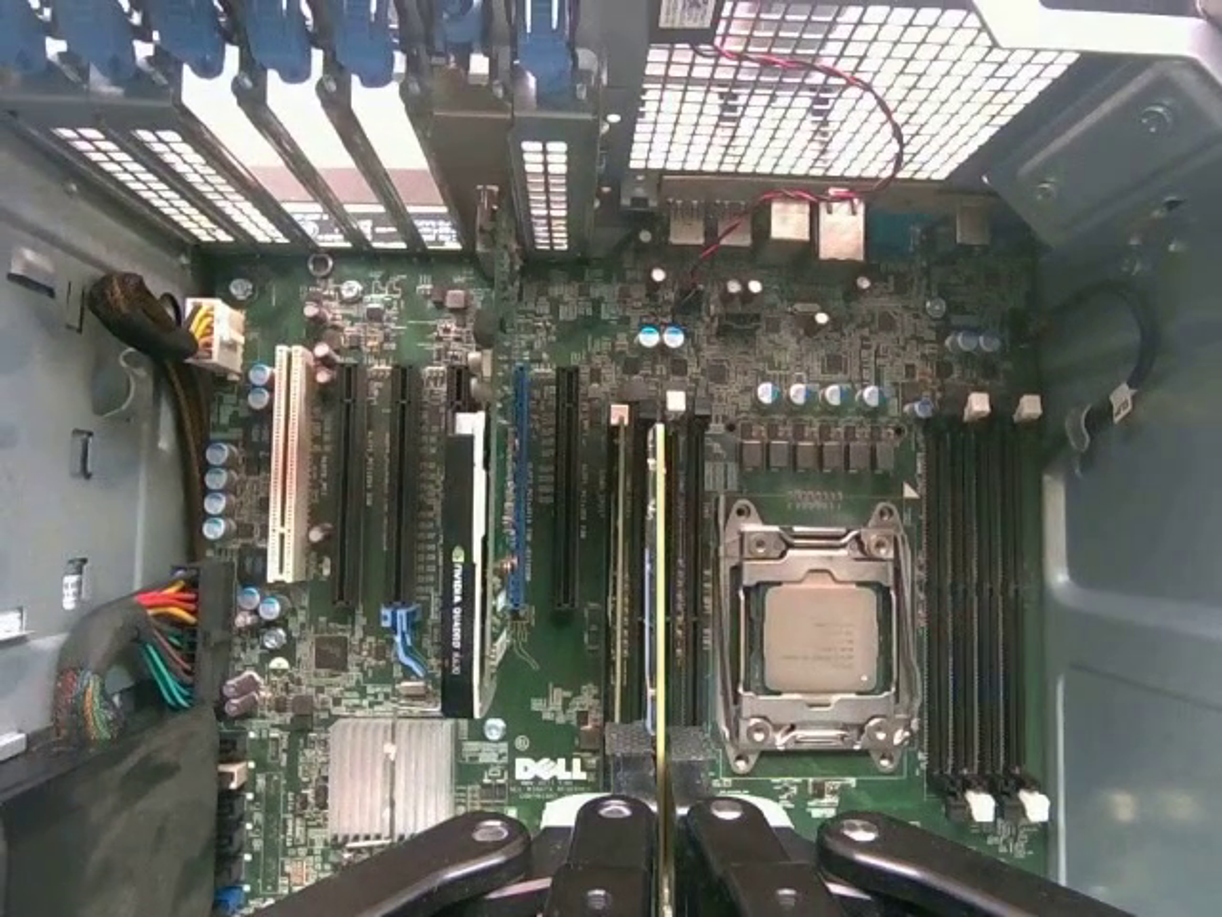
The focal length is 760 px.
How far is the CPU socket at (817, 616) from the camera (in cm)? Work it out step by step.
True size: about 8.3 cm
Opposite edges: (817, 528), (817, 749)
Size in the image = 749 - 528 = 221 px
Depth = focal length * true size / size in the image = 760 * 8.3 / 221 = 28.5 cm
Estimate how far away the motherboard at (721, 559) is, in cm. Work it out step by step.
True size: about 30.5 cm
Opposite edges: (238, 579), (1038, 546)
Size in the image = sqrt((1038 - 238)^2 + (579 - 546)^2) = 801 px
Depth = focal length * true size / size in the image = 760 * 30.5 / 801 = 28.9 cm
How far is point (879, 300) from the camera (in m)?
0.298
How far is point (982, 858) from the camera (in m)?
0.102
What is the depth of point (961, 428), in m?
0.292
